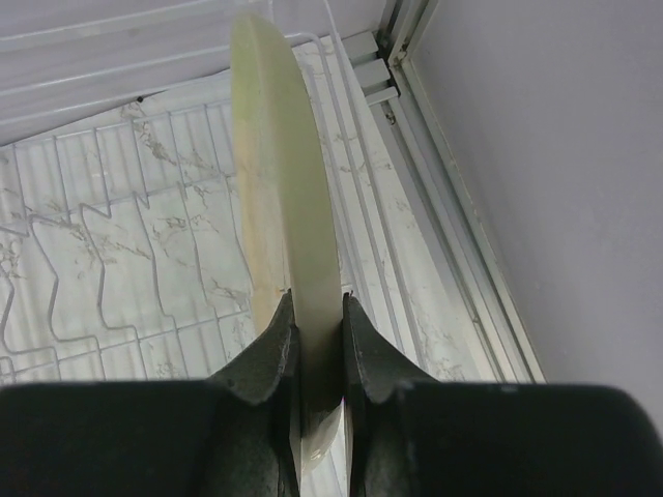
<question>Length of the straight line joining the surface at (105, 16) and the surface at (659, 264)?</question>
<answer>Roughly 366 millimeters</answer>
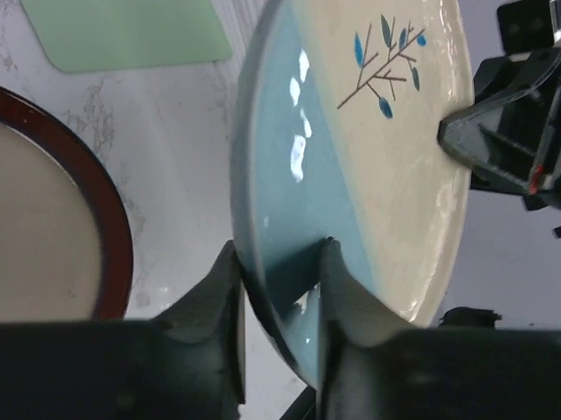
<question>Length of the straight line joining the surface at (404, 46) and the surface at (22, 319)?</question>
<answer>Roughly 253 millimeters</answer>
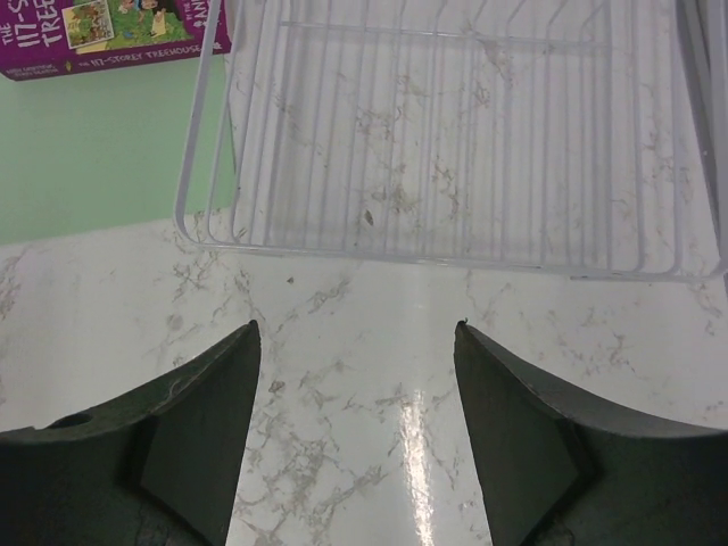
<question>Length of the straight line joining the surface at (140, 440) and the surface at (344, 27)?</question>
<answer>Roughly 402 millimeters</answer>
